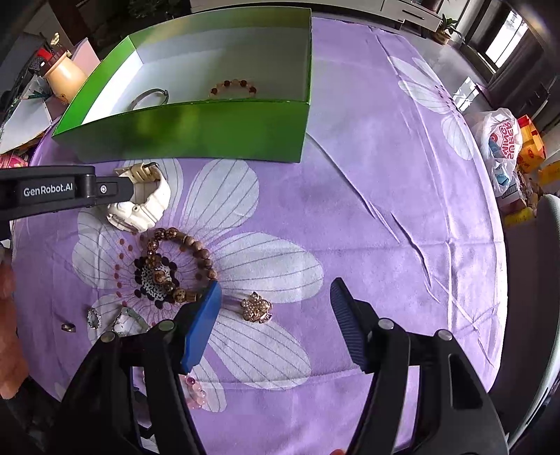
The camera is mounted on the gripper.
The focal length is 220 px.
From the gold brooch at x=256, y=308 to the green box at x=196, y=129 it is 137 millimeters.
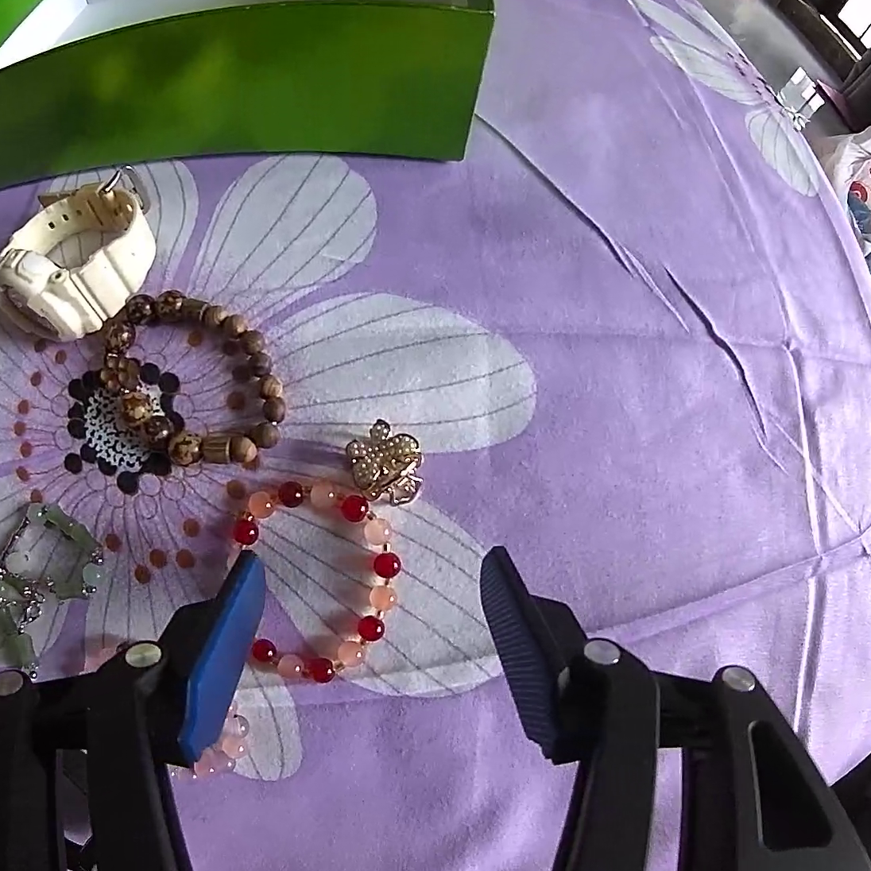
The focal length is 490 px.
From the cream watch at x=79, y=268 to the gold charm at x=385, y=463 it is 113 millimeters.
